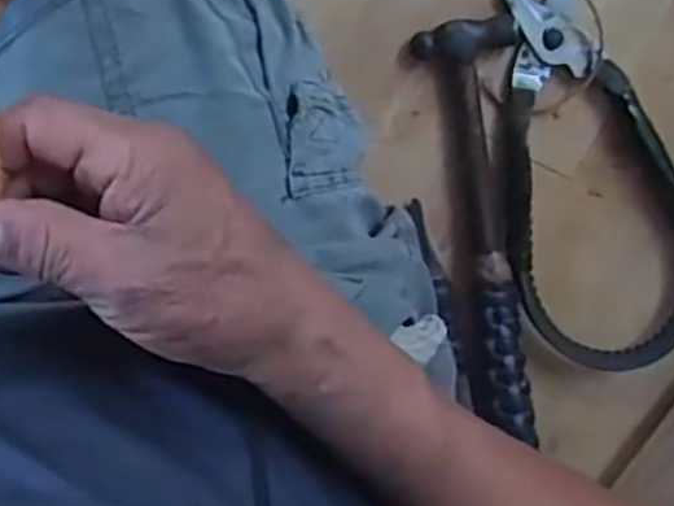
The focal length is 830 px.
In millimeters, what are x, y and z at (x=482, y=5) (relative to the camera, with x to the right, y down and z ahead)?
(78, -132, 440)

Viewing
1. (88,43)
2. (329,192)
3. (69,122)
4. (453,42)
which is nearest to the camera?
(69,122)

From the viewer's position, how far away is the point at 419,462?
0.283 meters

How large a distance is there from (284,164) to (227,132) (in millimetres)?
30

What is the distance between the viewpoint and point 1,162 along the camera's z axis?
0.802 ft

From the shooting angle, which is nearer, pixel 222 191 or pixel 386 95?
pixel 222 191

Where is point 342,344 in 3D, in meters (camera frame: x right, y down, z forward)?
(0.002, 0.029, 0.268)

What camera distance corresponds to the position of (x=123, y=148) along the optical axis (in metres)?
0.241

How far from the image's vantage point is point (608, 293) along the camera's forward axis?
1.581ft

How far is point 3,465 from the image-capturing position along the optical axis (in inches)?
9.80

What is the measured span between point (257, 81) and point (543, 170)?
190mm

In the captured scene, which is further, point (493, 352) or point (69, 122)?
point (493, 352)

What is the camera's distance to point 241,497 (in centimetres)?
26.5

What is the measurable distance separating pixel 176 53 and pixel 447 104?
0.167m

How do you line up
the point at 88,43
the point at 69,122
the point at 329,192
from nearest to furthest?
1. the point at 69,122
2. the point at 88,43
3. the point at 329,192

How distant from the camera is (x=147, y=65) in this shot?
0.341 metres

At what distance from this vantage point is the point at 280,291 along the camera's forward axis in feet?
0.847

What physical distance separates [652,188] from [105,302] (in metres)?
0.325

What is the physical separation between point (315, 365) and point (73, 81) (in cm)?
17.2

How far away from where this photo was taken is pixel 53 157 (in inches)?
9.49

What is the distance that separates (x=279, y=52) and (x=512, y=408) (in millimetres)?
231

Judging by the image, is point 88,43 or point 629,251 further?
point 629,251

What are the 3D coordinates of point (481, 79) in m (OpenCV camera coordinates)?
(0.079, -0.095, 0.454)
